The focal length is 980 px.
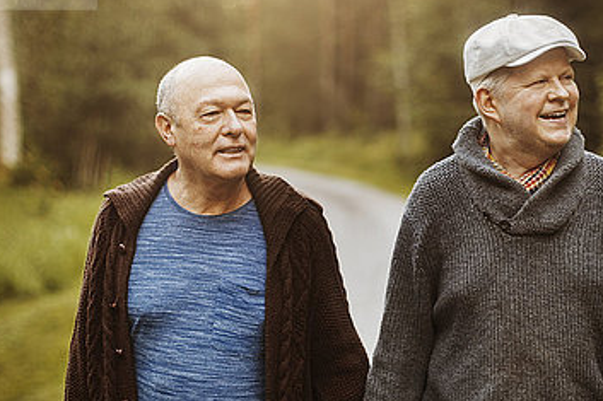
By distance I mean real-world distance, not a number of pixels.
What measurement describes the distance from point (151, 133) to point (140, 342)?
2151 cm

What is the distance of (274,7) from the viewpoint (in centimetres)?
4845

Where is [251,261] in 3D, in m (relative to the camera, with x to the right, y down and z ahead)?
(-0.14, 0.18, 2.85)

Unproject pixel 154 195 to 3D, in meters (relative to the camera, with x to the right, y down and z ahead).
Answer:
(-0.44, -0.01, 2.98)

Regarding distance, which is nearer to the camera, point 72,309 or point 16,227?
point 72,309

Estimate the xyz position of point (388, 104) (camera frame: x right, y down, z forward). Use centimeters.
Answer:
(396, -434, 4442)

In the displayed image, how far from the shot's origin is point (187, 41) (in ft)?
84.6

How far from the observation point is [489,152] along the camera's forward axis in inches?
117

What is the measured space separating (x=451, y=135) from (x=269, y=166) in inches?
475

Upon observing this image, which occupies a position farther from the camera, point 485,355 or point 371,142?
point 371,142

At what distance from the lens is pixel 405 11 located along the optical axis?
26028 mm

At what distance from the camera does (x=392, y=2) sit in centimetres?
3272

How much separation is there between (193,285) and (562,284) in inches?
40.8

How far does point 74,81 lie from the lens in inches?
859

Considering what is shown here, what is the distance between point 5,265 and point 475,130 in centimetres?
911

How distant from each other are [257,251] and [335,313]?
12.8 inches

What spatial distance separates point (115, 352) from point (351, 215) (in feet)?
49.0

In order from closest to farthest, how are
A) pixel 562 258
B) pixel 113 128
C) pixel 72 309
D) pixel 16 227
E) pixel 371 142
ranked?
pixel 562 258
pixel 72 309
pixel 16 227
pixel 113 128
pixel 371 142

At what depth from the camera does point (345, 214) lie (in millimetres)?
17965

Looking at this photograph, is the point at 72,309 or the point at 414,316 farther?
the point at 72,309

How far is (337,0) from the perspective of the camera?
46447 millimetres

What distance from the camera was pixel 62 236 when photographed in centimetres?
1314

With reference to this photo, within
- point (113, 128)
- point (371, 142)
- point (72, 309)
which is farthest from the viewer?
point (371, 142)
